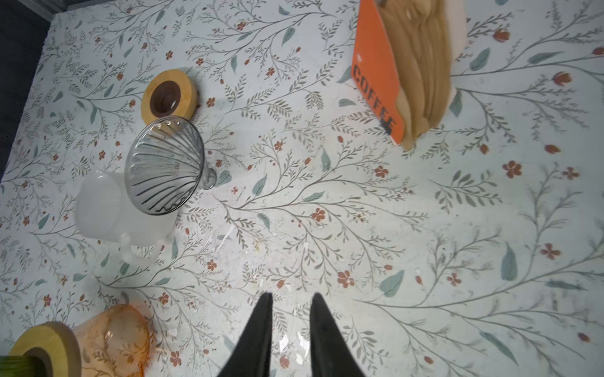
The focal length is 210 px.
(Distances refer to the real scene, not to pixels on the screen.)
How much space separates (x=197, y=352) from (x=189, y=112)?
1.040 ft

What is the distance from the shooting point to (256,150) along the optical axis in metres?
0.31

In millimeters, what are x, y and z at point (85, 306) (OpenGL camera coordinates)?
(-334, -186, -341)

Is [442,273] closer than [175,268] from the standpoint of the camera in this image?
Yes

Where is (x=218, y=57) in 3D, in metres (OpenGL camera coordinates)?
(-0.123, 0.200, -0.356)

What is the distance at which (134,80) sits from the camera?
403 millimetres

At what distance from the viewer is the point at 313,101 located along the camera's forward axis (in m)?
0.30

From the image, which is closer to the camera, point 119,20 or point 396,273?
point 396,273

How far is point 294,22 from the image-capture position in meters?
0.33

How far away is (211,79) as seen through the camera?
1.155 feet

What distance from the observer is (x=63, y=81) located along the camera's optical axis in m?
0.46

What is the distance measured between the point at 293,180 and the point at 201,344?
0.24 metres

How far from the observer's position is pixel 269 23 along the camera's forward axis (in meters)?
0.34

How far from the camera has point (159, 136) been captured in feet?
0.87

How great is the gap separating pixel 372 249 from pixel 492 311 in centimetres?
11.9

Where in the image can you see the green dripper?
[13, 367]

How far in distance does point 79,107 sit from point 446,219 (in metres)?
0.66

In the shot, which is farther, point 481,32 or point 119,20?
point 119,20
